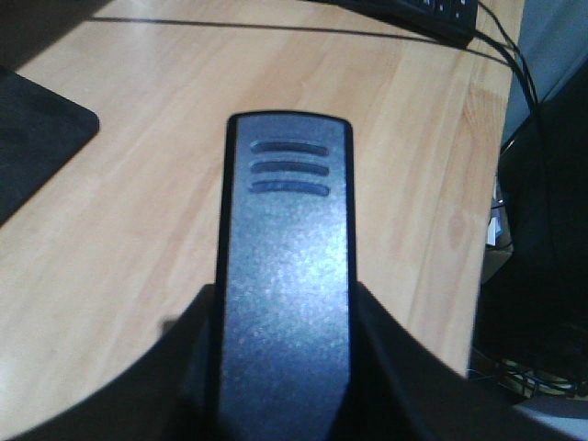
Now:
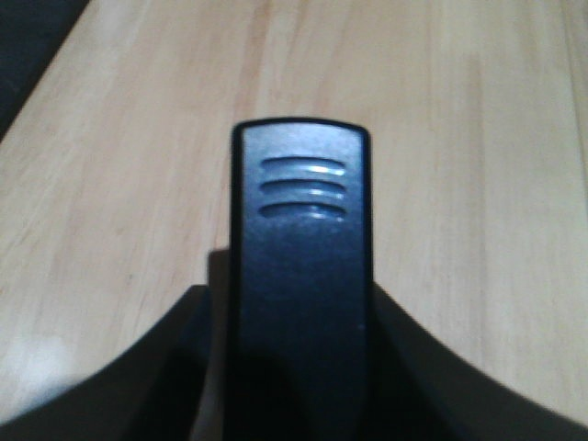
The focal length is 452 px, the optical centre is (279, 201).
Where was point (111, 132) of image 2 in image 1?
[75, 240]
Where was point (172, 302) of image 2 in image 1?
[75, 377]
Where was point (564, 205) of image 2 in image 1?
hidden
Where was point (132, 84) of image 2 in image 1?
[103, 206]
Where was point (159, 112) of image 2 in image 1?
[114, 232]
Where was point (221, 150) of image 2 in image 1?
[148, 270]
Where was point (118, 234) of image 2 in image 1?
[55, 318]
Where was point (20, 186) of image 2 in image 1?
out of view
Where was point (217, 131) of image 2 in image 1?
[150, 255]
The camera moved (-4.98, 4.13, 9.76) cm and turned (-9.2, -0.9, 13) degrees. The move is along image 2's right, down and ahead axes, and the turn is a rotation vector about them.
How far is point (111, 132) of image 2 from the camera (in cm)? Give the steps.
Match in image 1: (75, 240)
Lens distortion: small
Without the rotation = (75, 240) rotated by (9.2, 0.9, -13) degrees = (91, 211)
Parallax in y = 211 - 132 = 79 px
Pixels from centre = 211 - 201 = 10 px
Depth = (focal length * move down - pixels from centre * move ahead) / parallax = (452 * 4.13 - 10 * 9.76) / 79 = (1866.76 - 97.6) / 79 = 1769.16 / 79 = 22.4 cm
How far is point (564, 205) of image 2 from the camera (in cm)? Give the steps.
Match in image 1: hidden, so can't triangulate
Depth by eye: about 21.1 cm
